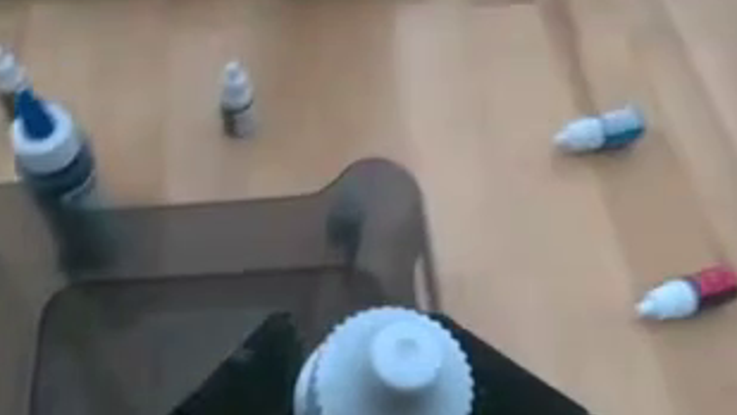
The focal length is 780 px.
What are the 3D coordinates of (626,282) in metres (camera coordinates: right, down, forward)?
(0.129, 0.038, 0.405)

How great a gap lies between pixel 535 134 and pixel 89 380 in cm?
27.9

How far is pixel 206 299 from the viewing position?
387 millimetres

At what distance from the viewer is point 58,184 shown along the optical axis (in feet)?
1.098

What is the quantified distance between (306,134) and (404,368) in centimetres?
38.8

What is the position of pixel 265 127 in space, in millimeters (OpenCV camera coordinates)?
(-61, -47, 452)

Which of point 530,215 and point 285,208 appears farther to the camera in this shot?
point 530,215

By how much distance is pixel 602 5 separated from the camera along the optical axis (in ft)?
1.693

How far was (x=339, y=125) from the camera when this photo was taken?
455 millimetres

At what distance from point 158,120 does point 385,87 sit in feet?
0.450

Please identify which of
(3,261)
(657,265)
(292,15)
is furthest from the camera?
(292,15)

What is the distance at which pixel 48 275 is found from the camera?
14.77 inches

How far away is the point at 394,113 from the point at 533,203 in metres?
0.096

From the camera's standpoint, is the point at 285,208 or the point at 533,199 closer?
the point at 285,208

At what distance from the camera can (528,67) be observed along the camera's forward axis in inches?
19.07

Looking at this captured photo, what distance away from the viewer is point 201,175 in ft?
1.420

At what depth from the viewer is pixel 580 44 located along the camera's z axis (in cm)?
49.7

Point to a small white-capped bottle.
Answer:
(382, 406)
